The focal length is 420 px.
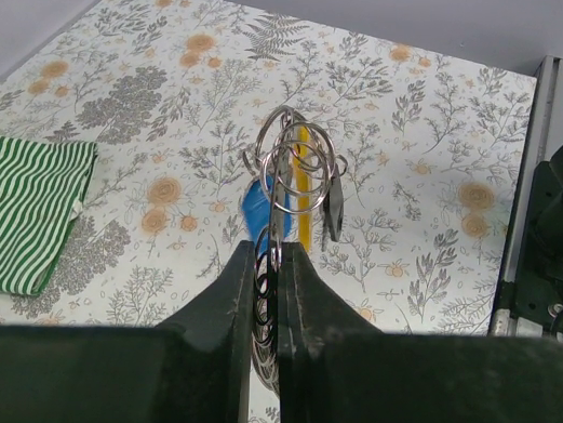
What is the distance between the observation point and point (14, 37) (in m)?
0.63

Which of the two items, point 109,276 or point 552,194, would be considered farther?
point 552,194

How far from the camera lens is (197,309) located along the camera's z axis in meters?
0.09

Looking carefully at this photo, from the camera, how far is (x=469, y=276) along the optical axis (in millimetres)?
423

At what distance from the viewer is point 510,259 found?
43.2cm

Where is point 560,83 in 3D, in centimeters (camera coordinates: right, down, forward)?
(38.5, -17.6, 57.3)

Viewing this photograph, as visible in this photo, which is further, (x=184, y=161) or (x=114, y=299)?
(x=184, y=161)

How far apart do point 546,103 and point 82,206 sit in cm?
60.1

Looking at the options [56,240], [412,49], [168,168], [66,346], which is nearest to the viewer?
[66,346]

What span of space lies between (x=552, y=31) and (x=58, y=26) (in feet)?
2.49

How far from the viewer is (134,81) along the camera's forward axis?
59.3cm

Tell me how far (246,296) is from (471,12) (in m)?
0.66

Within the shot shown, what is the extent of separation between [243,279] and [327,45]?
59.2cm

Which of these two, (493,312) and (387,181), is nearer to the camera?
(493,312)

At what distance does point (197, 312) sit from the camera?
0.08 meters

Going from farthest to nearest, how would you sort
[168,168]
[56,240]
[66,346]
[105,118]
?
[105,118], [168,168], [56,240], [66,346]

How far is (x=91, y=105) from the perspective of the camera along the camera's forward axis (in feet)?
1.86

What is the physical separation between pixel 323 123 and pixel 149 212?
242 millimetres

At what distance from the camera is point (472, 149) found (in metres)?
0.51

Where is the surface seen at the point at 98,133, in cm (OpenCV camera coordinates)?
(-23.8, -10.1, 54.0)

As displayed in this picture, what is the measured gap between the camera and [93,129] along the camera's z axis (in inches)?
21.40

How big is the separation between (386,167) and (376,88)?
13.8 centimetres

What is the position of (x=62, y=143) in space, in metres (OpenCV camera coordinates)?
(-0.273, -0.085, 0.514)
